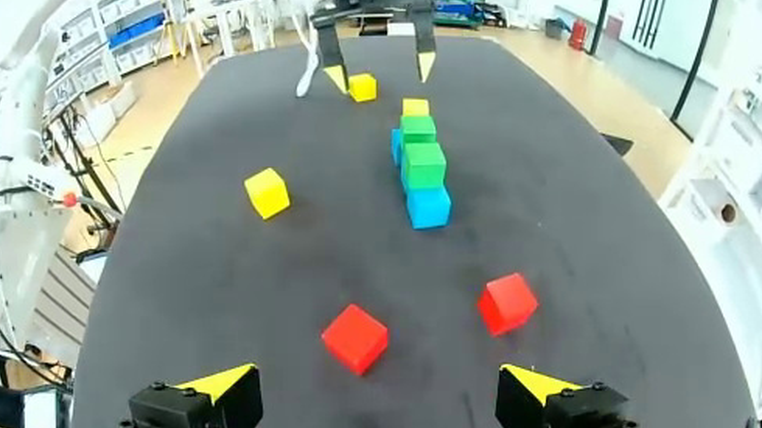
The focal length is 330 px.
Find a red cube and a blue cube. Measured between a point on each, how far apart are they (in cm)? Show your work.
Red cube: pixel (355, 336), depth ≈ 19.8 cm
Blue cube: pixel (428, 203), depth ≈ 27.1 cm
Gap in the image plane ≈ 10.8 cm
Depth gap = 27.1 - 19.8 = 7.3 cm
Total distance = √(gap in the image plane² + depth gap²) = √(10.8² + 7.3²) = 13.0 cm
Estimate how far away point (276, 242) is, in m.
0.280
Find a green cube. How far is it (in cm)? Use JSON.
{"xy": [423, 161], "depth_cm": 25.7}
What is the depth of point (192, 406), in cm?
6.3
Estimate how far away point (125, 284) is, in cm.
24.6
